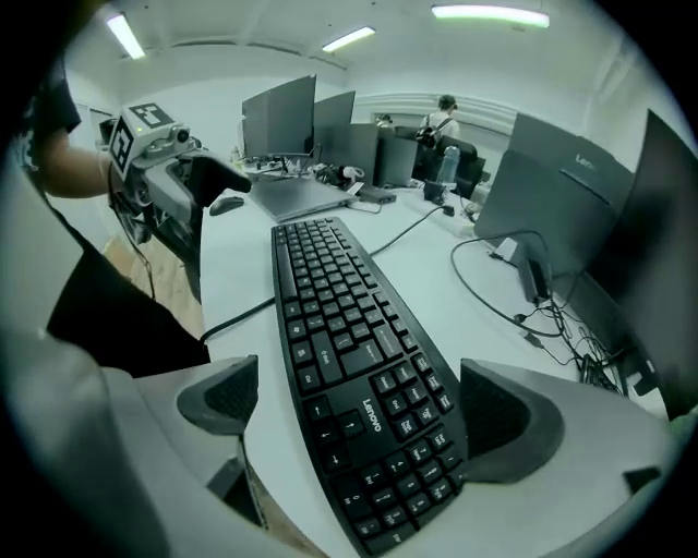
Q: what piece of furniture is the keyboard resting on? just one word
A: desk
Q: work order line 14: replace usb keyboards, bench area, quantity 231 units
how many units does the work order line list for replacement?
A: it lists 231 units.
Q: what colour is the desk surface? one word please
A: white
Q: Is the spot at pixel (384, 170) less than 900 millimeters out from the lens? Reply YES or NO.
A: YES
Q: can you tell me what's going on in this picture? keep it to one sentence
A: a gripper's two jaws are on either side of a black lenovo keyboard on a white desk, with monitors, cables and a person in the background of an office-like room.
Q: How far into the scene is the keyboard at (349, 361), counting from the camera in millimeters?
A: The keyboard at (349, 361) lies at roughly 136 millimeters from the camera.
